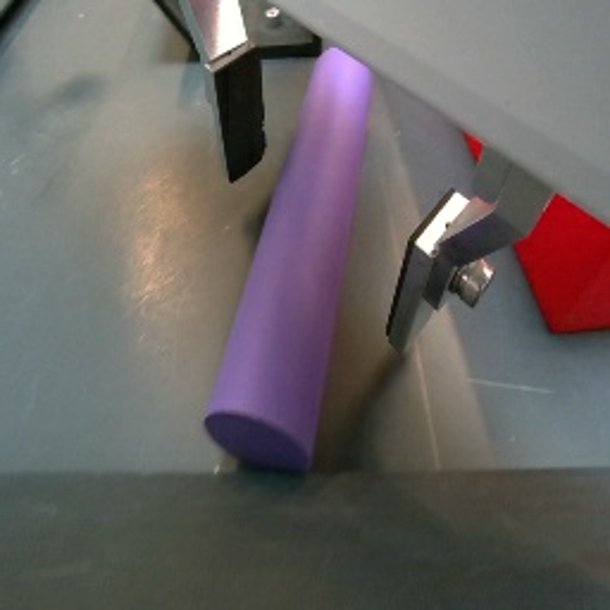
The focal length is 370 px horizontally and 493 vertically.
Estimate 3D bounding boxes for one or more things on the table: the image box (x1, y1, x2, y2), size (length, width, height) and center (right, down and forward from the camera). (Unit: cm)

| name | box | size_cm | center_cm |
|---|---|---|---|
| purple cylinder | [205, 50, 372, 472] | [14.1, 3.1, 3.3] | [0.3, -2.3, 14.8] |

